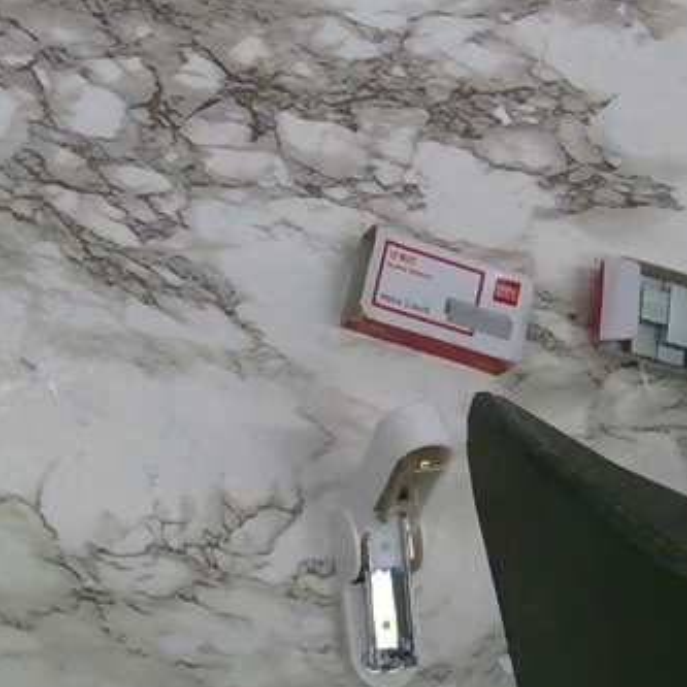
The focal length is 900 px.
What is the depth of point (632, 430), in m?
0.37
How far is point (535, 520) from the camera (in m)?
0.12
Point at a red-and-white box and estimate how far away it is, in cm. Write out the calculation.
Location: (438, 302)
Edge pixels: (352, 272), (525, 329)
Size in pixels = sqrt((525 - 352)^2 + (329 - 272)^2) = 182 px
Actual size ≈ 7.1 cm
Distance from the camera = focal length * actual size / size in pixels = 900 * 7.1 / 182 = 35.1 cm
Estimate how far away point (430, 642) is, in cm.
33.1
